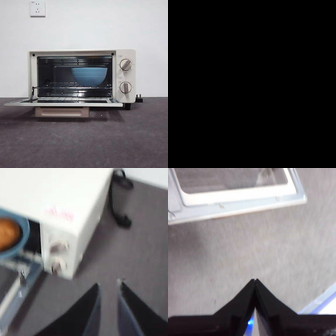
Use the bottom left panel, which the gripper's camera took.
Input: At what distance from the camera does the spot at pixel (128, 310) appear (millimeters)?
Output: around 102 mm
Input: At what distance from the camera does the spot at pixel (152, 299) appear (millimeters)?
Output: around 600 mm
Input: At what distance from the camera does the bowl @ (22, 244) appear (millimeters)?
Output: around 478 mm
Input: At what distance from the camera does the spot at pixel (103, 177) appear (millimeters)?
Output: around 497 mm
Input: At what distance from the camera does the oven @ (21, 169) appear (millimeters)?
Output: around 478 mm
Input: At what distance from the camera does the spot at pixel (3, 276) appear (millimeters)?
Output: around 594 mm
